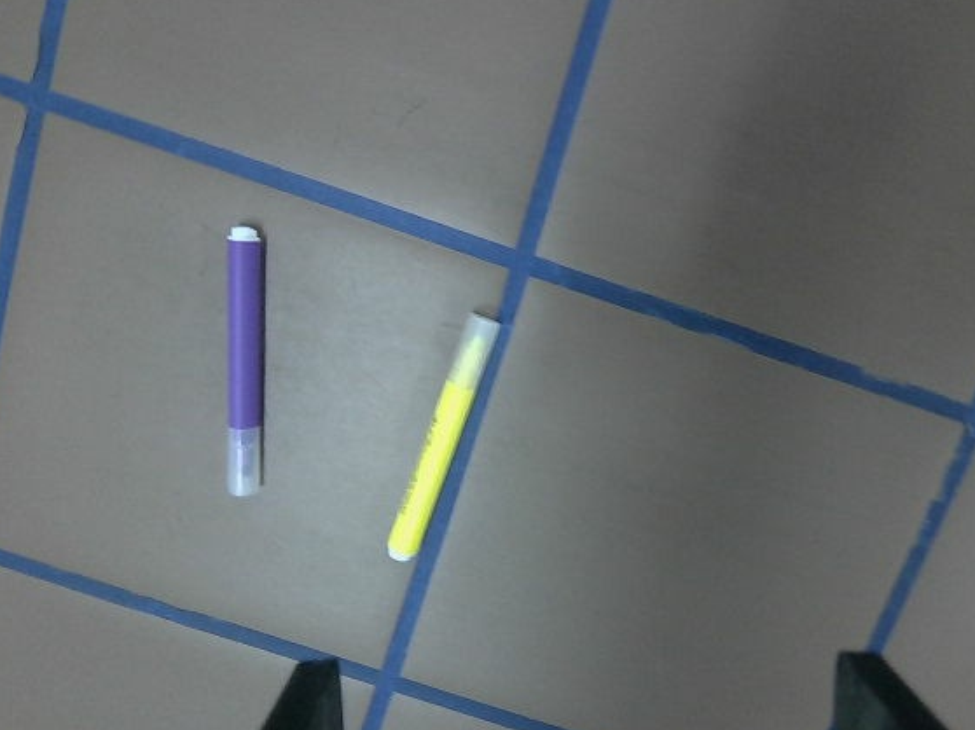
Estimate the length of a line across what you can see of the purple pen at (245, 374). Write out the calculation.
Actual size ≈ 12.6 cm
Opposite edges: (245, 226), (245, 495)
Size in the image = 495 - 226 = 269 px
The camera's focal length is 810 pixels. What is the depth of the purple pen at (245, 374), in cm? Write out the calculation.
Distance from the camera = focal length · actual size / size in the image = 810 · 12.6 / 269 = 37.9 cm
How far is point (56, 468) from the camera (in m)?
0.38
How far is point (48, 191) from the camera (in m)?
0.35
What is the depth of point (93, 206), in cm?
35.4
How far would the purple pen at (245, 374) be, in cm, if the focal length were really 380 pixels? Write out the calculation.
Distance from the camera = focal length · actual size / size in the image = 380 · 12.6 / 269 = 17.8 cm
